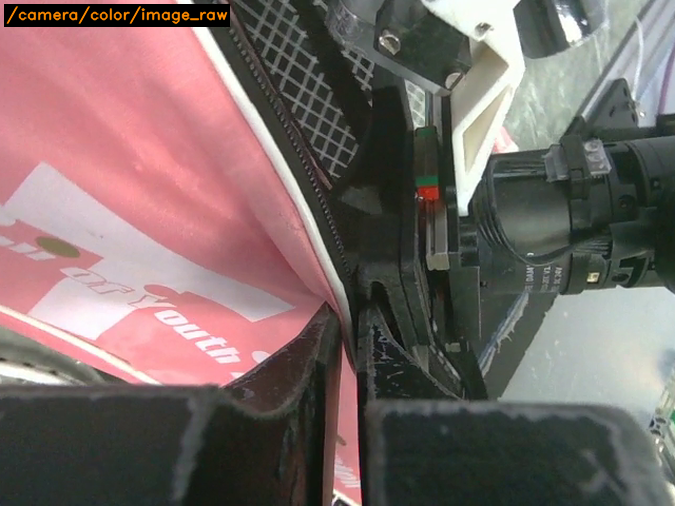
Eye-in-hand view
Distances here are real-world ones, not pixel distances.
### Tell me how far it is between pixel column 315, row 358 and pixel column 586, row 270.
11.8 cm

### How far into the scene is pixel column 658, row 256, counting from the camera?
15.1 cm

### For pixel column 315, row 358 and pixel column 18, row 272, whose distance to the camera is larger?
pixel column 18, row 272

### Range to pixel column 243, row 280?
18.4 cm

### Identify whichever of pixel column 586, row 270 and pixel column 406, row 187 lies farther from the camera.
pixel column 586, row 270

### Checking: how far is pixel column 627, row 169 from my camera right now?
15.4 cm

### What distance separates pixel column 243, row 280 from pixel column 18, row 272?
9.2 cm

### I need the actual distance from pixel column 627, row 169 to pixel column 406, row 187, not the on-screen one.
8.4 cm

